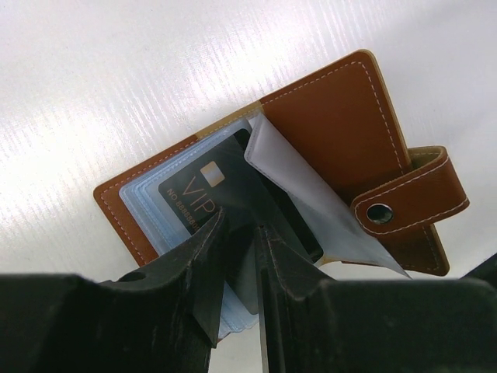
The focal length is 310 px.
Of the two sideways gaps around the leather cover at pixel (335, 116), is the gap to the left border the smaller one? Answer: no
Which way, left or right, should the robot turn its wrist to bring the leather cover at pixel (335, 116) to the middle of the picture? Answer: right
